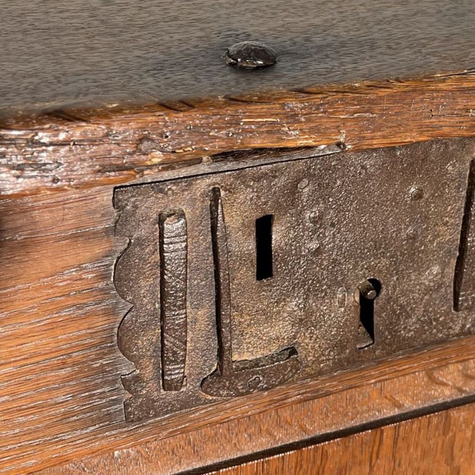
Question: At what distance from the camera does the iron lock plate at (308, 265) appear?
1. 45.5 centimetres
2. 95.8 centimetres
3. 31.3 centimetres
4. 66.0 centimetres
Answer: 4.

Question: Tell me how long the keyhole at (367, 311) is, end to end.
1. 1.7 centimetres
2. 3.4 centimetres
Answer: 2.

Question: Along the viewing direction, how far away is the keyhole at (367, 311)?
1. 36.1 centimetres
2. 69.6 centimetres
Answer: 2.

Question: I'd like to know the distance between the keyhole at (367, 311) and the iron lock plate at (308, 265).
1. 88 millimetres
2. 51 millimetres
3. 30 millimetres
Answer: 2.

